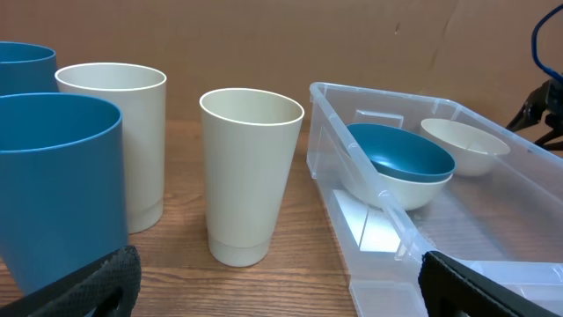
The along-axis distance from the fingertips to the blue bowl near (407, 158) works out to 36cm.
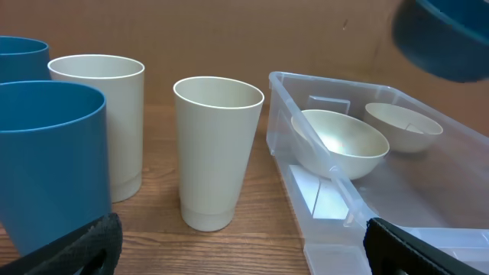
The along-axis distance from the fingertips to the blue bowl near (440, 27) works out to 22cm.
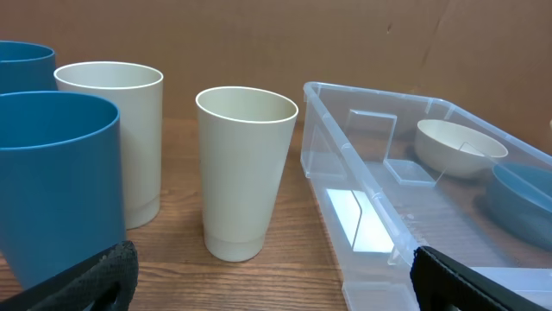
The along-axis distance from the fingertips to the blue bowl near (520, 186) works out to 24cm.
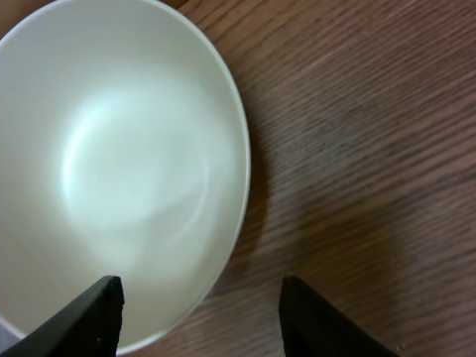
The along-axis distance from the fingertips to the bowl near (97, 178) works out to 12cm.
